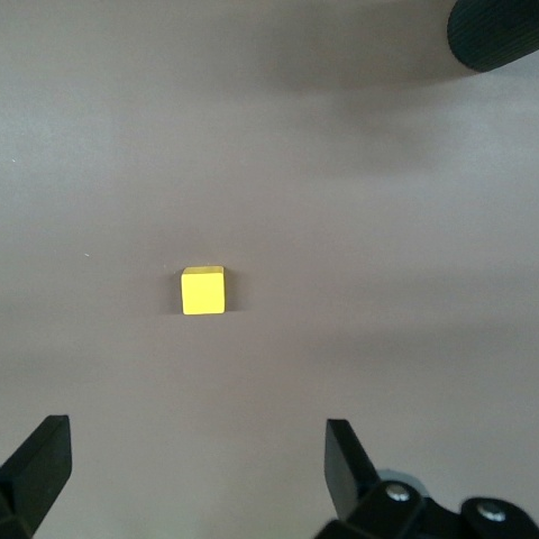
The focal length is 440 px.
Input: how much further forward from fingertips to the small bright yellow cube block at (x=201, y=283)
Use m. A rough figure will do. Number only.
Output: 0.35
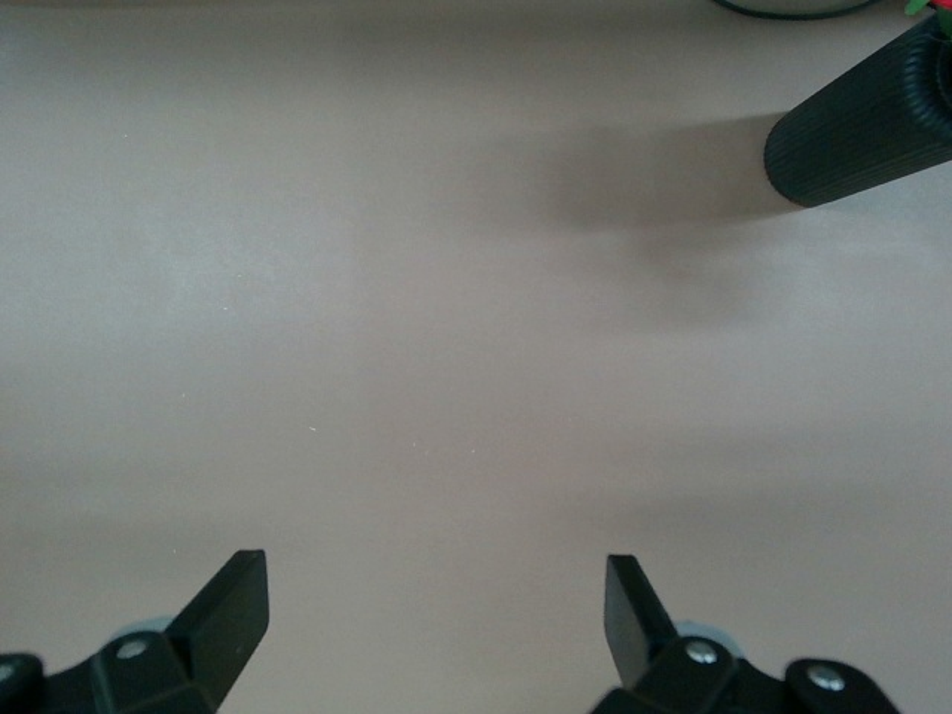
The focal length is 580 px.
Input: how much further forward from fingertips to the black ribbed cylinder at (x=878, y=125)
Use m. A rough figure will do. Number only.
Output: 0.26
